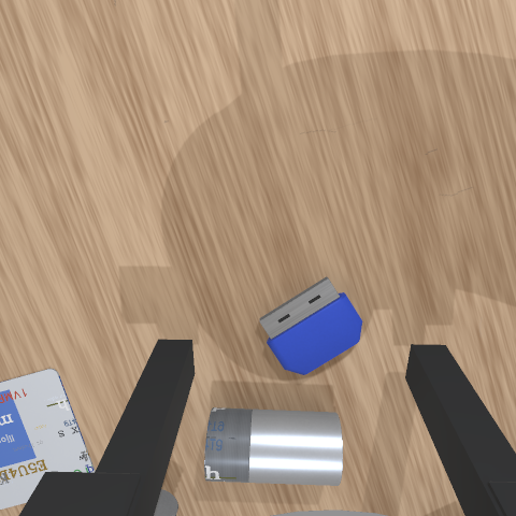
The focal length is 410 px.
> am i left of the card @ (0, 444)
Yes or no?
no
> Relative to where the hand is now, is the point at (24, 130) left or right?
left
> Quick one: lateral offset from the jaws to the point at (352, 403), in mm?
right by 23 mm
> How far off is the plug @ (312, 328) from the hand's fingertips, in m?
0.012 m
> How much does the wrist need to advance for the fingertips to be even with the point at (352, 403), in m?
0.009 m
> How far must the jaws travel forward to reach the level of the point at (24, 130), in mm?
34 mm
